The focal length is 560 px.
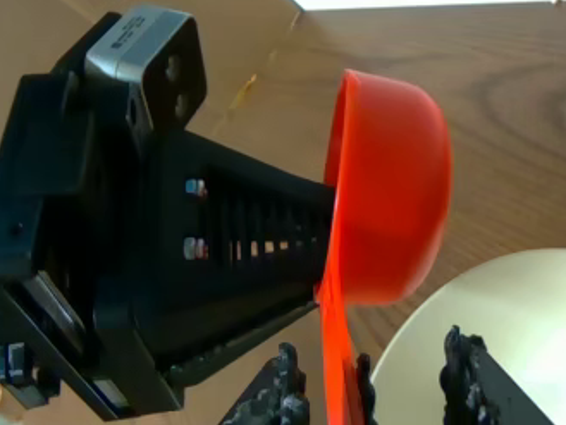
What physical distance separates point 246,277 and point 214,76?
80.6 centimetres

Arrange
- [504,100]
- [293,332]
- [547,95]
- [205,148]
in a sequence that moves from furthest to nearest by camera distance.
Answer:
1. [293,332]
2. [504,100]
3. [547,95]
4. [205,148]

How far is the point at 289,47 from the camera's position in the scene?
35.58 inches

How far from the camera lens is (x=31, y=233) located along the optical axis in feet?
0.401

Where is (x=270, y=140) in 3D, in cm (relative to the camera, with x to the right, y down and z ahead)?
(-1.4, -9.9, 77.1)

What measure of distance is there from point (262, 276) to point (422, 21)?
1.801 feet

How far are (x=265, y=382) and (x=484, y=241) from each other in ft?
1.116

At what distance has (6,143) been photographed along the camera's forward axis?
0.452 feet

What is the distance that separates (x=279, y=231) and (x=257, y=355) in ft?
1.306

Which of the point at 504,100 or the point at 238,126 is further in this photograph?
the point at 238,126

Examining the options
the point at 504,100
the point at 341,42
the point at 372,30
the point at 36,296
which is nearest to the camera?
the point at 36,296

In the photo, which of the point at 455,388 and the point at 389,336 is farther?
the point at 389,336

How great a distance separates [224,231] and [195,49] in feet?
0.274

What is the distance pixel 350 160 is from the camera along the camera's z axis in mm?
123

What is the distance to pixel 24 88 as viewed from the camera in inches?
5.82

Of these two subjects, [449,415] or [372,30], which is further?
[372,30]

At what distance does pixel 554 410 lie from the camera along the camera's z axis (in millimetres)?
256

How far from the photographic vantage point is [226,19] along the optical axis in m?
0.891

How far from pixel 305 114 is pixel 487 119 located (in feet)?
1.030

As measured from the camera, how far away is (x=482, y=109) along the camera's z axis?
46.6cm

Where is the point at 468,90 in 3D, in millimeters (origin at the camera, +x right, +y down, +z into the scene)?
(171, -112, 494)

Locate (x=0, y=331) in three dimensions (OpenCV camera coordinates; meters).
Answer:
(-0.069, 0.029, 0.148)

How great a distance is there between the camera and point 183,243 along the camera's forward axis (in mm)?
151
